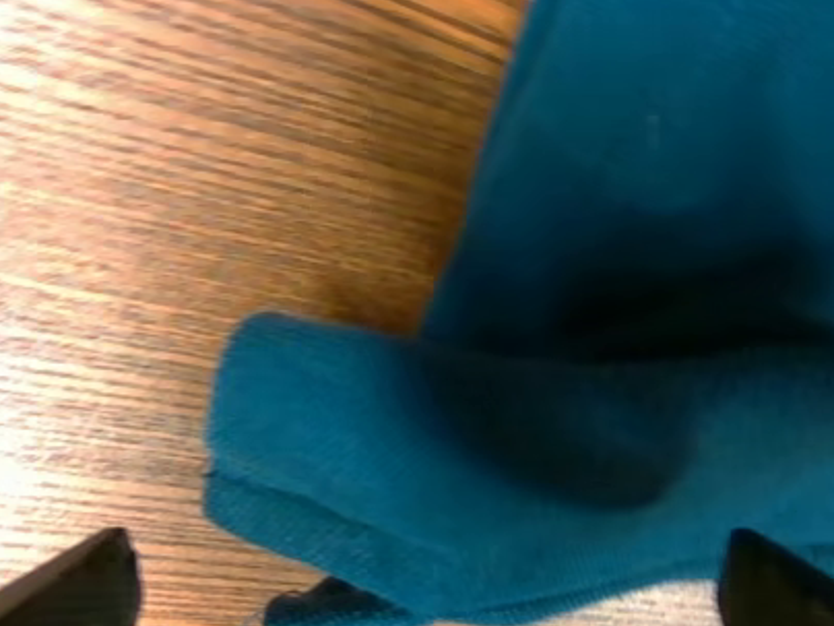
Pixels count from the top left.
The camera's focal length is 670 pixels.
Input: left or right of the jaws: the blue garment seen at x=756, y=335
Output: Right.
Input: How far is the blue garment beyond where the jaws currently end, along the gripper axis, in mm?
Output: 49 millimeters.
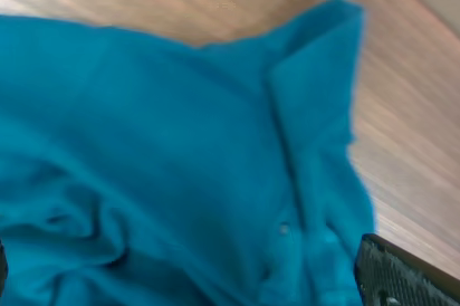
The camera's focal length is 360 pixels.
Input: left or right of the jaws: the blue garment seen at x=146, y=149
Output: Left.
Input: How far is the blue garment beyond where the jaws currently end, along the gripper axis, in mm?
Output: 166 millimeters.
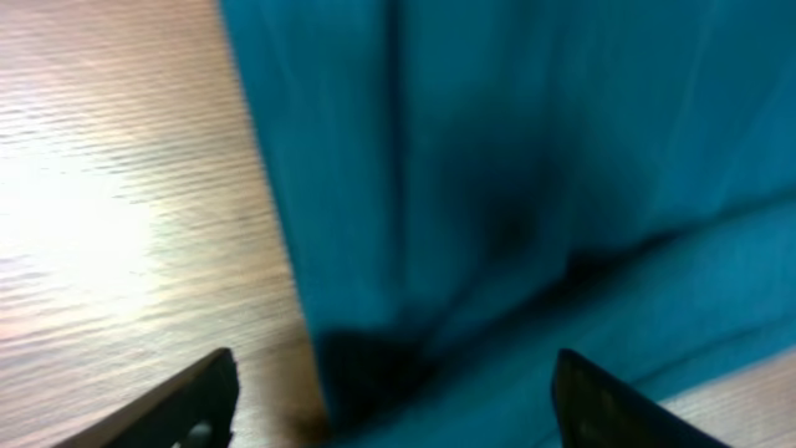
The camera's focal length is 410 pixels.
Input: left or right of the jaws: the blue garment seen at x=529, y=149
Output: Right.
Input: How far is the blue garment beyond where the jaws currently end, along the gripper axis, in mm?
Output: 80 millimeters.
